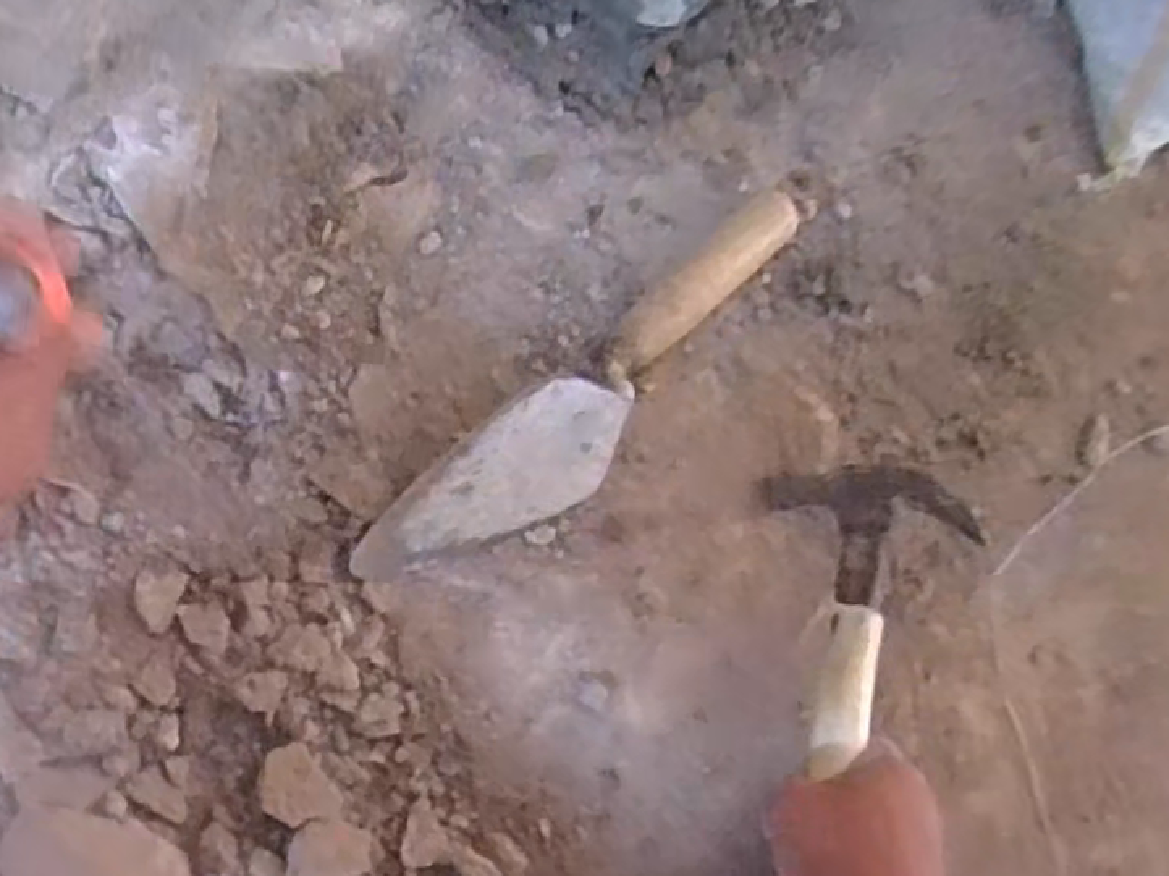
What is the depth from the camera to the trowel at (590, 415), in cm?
57.7
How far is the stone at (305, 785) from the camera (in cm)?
55.3
